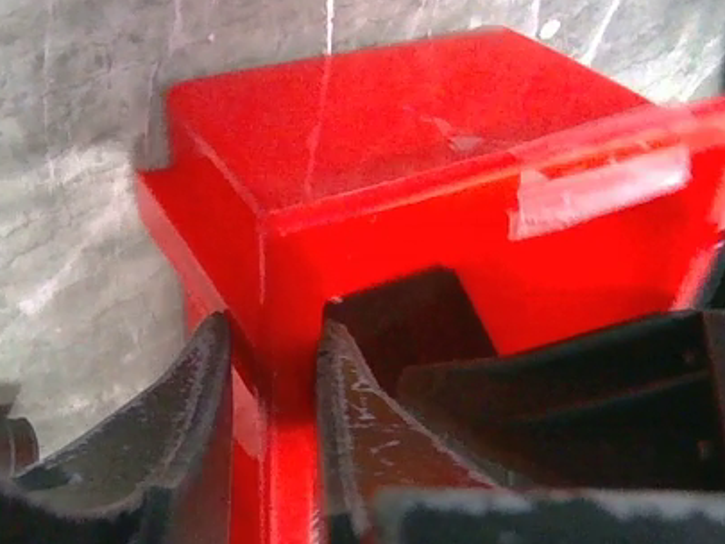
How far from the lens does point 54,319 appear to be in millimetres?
193

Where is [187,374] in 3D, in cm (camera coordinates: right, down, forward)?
(-2.5, 1.5, 10.9)

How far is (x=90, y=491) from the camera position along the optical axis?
69mm

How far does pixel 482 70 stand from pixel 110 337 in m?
0.12

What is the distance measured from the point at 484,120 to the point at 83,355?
0.397 feet

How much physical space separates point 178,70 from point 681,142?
0.11 metres

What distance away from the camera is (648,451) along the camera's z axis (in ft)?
0.56

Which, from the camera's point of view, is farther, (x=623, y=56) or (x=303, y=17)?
(x=623, y=56)

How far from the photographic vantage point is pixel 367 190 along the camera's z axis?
4.99 inches

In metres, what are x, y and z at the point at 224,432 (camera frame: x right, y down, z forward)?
(-0.019, 0.021, 0.104)

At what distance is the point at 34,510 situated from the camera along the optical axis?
0.130 feet

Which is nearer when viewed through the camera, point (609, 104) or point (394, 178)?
point (394, 178)

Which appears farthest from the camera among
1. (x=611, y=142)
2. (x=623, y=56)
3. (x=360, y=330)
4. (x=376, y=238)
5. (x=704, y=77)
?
(x=704, y=77)

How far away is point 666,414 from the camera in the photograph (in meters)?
0.17

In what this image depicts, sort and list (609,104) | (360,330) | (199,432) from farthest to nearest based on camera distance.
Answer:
(360,330) → (609,104) → (199,432)

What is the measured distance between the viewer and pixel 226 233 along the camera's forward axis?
0.16 m

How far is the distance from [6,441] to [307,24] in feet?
0.42

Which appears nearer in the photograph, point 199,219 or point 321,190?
point 321,190

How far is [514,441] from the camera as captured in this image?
0.604 ft

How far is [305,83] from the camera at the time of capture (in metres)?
0.18

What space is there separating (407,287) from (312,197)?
0.371 feet

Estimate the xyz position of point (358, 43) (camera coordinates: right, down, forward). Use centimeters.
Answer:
(-0.1, -6.1, 20.4)

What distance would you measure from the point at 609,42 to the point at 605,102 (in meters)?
0.10
